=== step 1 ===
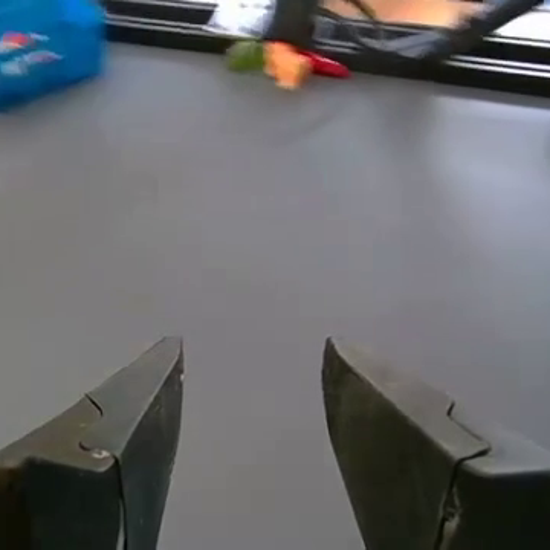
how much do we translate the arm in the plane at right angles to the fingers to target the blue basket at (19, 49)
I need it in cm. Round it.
18 cm to the left and 10 cm up
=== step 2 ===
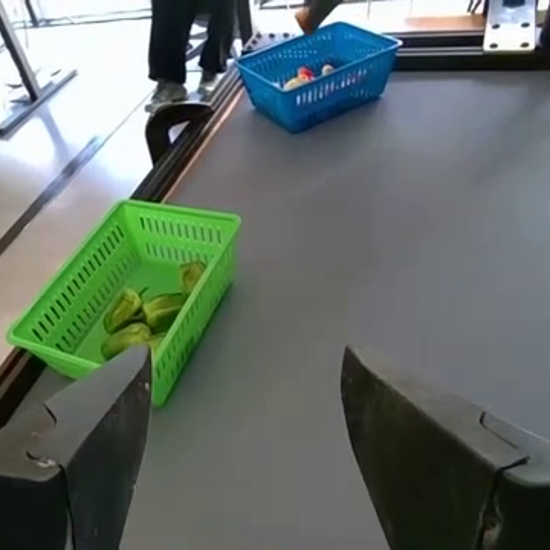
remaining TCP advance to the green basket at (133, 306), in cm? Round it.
25 cm
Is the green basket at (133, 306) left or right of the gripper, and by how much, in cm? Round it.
7 cm to the left
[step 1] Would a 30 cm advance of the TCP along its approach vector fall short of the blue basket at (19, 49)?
Yep
